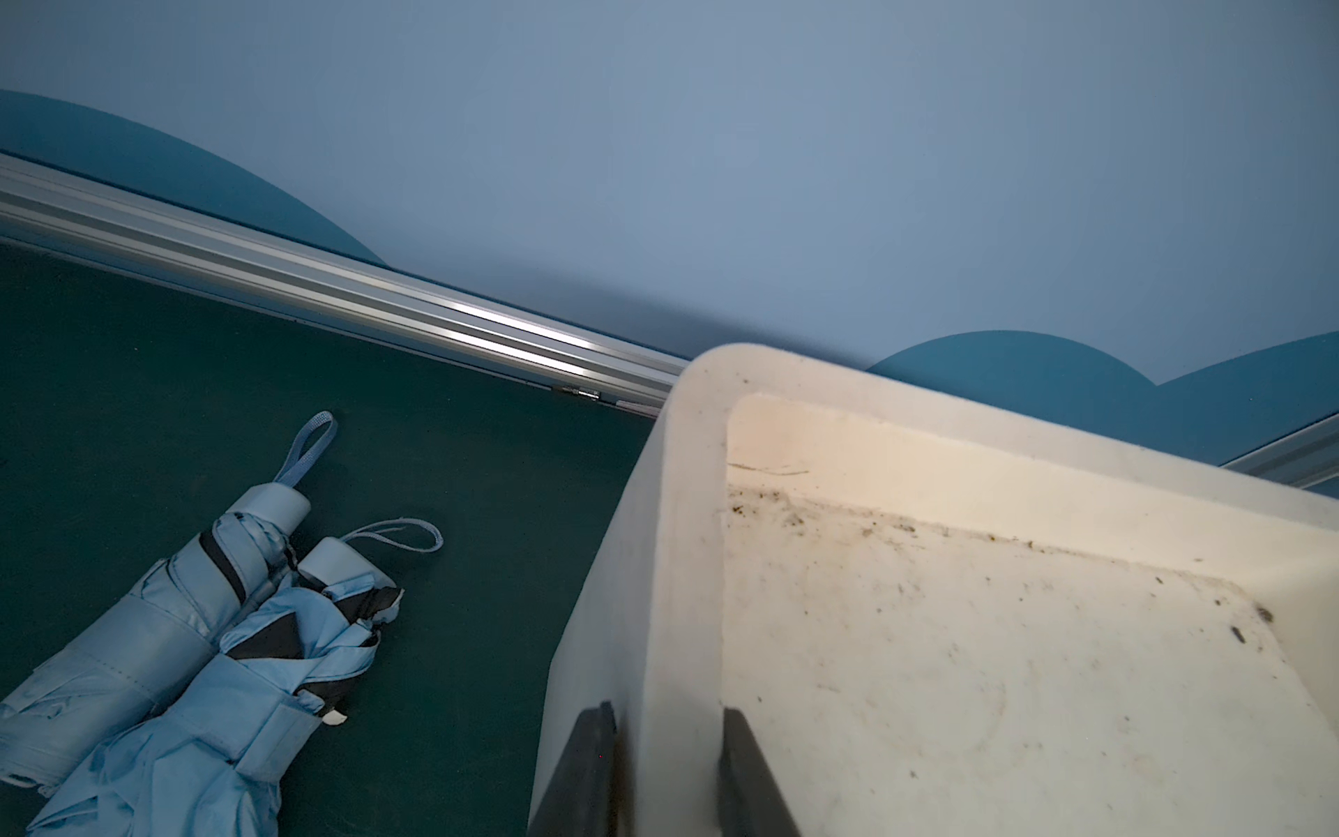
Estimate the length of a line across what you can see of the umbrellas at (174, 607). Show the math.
Real size ≈ 5.6 cm
Edges: (144, 574), (215, 652)
Apparent size = √((215 - 144)² + (652 - 574)²) = 105 px
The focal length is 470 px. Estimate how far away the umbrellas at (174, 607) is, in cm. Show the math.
Distance from the camera = focal length · real size / apparent size = 470 · 5.6 / 105 = 25.1 cm
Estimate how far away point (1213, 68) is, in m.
0.232
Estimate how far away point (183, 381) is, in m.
0.343
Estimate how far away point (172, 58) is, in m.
0.278
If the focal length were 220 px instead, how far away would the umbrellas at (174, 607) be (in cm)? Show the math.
Distance from the camera = focal length · real size / apparent size = 220 · 5.6 / 105 = 11.7 cm
